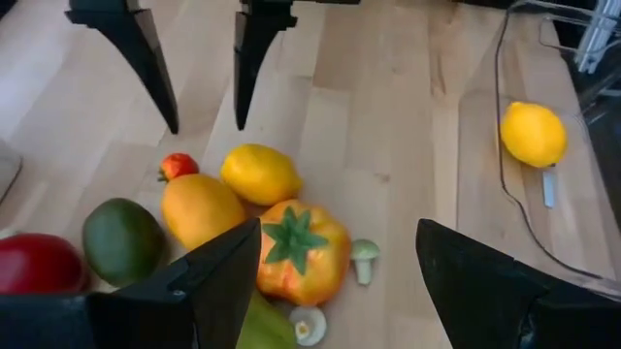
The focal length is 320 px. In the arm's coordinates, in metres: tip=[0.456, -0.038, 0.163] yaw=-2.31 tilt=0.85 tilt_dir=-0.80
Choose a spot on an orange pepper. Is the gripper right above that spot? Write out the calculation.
Orange pepper: at (301, 249)
Spot straight below the gripper: (318, 289)
Offset right in the picture: about -0.012 m
Offset up in the picture: about 0.025 m
Picture right, in the arm's axes = (cos(yaw), sin(yaw)) = (cos(-2.31), sin(-2.31)) = (-0.674, -0.739)
Picture up, in the arm's axes = (-sin(yaw), cos(yaw)) = (0.739, -0.674)
Move = offset right * picture right + offset up * picture up = -0.012 * (-0.674, -0.739) + 0.025 * (0.739, -0.674) = (0.027, -0.008) m
New position = tip + move = (0.456, -0.038) + (0.027, -0.008) = (0.483, -0.046) m
Distance to move = sqrt(0.027^2 + (-0.008)^2) = 0.028 m
Lined up (within 0.02 m)? 0.028 >= 0.02, so no
